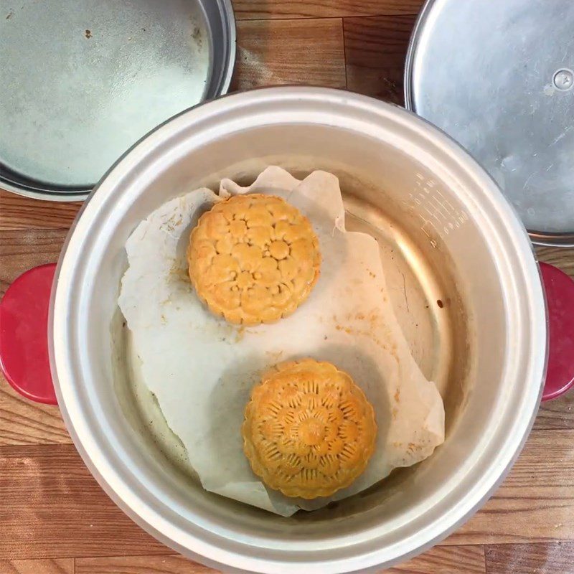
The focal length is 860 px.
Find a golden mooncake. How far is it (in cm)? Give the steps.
Position in the image: (308, 429)
Edge pixels: (296, 361), (319, 495)
Size in the image = √((319 − 296)² + (495 − 361)²) = 136 px
Physical size ≈ 7.1 cm
Distance from the camera = focal length × physical size / size in the image = 860 × 7.1 / 136 = 44.9 cm
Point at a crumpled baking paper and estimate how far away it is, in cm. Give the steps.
Position in the image: (239, 356)
Edge pixels: (127, 253), (443, 440)
Size in the image = √((443 − 127)² + (440 − 253)²) = 367 px
Physical size ≈ 20.6 cm
Distance from the camera = focal length × physical size / size in the image = 860 × 20.6 / 367 = 48.3 cm
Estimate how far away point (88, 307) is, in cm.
42.1
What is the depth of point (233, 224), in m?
0.453
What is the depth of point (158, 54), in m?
0.526
